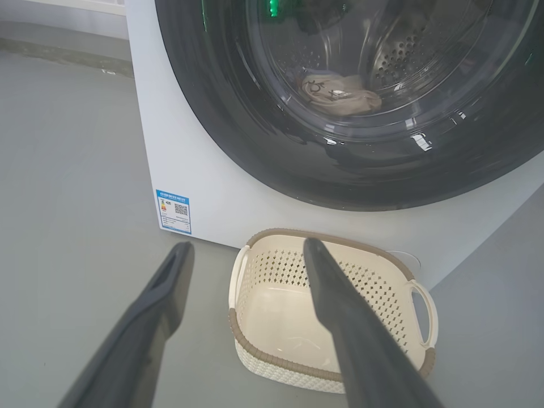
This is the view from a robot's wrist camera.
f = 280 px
Question: From where this photo was taken, how far away is the basket at <245, 346>? [centimetres] A rough figure will do.
Answer: about 34 centimeters

Question: From where this photo was taken, how far away is the washing machine door at <245, 148>? [centimetres] A rough figure will do.
Answer: about 37 centimeters

Question: From where this photo was taken, how far away is the spot at <261, 259>? [centimetres] A rough figure will do.
Answer: about 51 centimeters

Question: From where this photo was taken, how far away is the spot at <519, 157>? [centimetres] A rough figure will do.
Answer: about 31 centimeters

Question: From where this photo was taken, how far away is the clothes at <341, 93>? [centimetres] A rough figure will do.
Answer: about 41 centimeters

